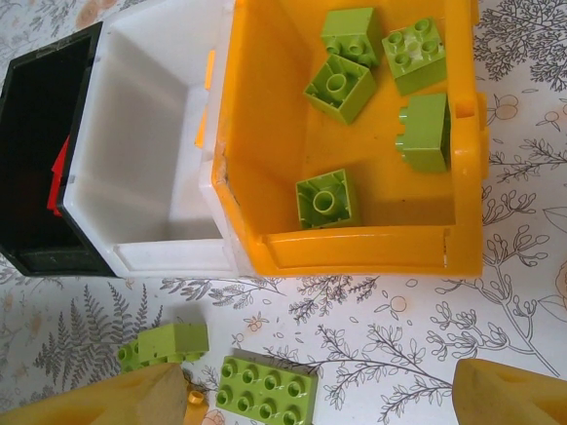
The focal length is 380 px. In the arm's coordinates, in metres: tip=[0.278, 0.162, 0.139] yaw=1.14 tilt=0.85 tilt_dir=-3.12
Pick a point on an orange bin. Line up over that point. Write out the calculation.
Orange bin: at (360, 249)
Where the gripper would land: (422, 362)
Offset right in the picture ≈ -0.016 m
Offset up in the picture ≈ 0.053 m
Picture right, in the arm's axes = (cos(yaw), sin(yaw)) = (cos(1.14), sin(1.14)) = (0.418, 0.909)
Picture up, in the arm's axes = (-sin(yaw), cos(yaw)) = (-0.909, 0.418)
Move = offset right × picture right + offset up × picture up = -0.016 × (0.418, 0.909) + 0.053 × (-0.909, 0.418) = (-0.055, 0.008) m
Goal = tip + move = (0.278, 0.162) + (-0.055, 0.008) = (0.223, 0.170) m
Length of the move = √((-0.055)² + 0.008²) = 0.056 m
Lined up before moving (within 0.02 m)? 0.056 ≥ 0.02, so no
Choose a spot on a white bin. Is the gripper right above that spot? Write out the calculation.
White bin: at (146, 195)
Where the gripper would land: (422, 362)
Offset right in the picture ≈ -0.186 m
Offset up in the picture ≈ 0.122 m
Picture right, in the arm's axes = (cos(yaw), sin(yaw)) = (cos(1.14), sin(1.14)) = (0.418, 0.909)
Picture up, in the arm's axes = (-sin(yaw), cos(yaw)) = (-0.909, 0.418)
Move = offset right × picture right + offset up × picture up = -0.186 × (0.418, 0.909) + 0.122 × (-0.909, 0.418) = (-0.189, -0.118) m
Goal = tip + move = (0.278, 0.162) + (-0.189, -0.118) = (0.089, 0.044) m
Length of the move = √((-0.189)² + (-0.118)²) = 0.223 m
Lined up (within 0.02 m)? 0.223 ≥ 0.02, so no
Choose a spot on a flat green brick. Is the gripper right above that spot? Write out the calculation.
Flat green brick: at (266, 392)
Where the gripper would land: (422, 362)
Offset right in the picture ≈ -0.090 m
Offset up in the picture ≈ -0.016 m
Picture right, in the arm's axes = (cos(yaw), sin(yaw)) = (cos(1.14), sin(1.14)) = (0.418, 0.909)
Picture up, in the arm's axes = (-sin(yaw), cos(yaw)) = (-0.909, 0.418)
Move = offset right × picture right + offset up × picture up = -0.090 × (0.418, 0.909) + (-0.016) × (-0.909, 0.418) = (-0.023, -0.088) m
Goal = tip + move = (0.278, 0.162) + (-0.023, -0.088) = (0.255, 0.074) m
Length of the move = √((-0.023)² + (-0.088)²) = 0.091 m
Lined up (within 0.02 m)? 0.091 ≥ 0.02, so no
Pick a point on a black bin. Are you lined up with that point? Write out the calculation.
Black bin: at (39, 146)
Where the gripper would land: (422, 362)
Offset right in the picture ≈ -0.299 m
Offset up in the picture ≈ 0.182 m
Picture right, in the arm's axes = (cos(yaw), sin(yaw)) = (cos(1.14), sin(1.14)) = (0.418, 0.909)
Picture up, in the arm's axes = (-sin(yaw), cos(yaw)) = (-0.909, 0.418)
Move = offset right × picture right + offset up × picture up = -0.299 × (0.418, 0.909) + 0.182 × (-0.909, 0.418) = (-0.290, -0.196) m
Goal = tip + move = (0.278, 0.162) + (-0.290, -0.196) = (-0.012, -0.034) m
Length of the move = √((-0.290)² + (-0.196)²) = 0.350 m
Lined up (within 0.02 m)? 0.350 ≥ 0.02, so no
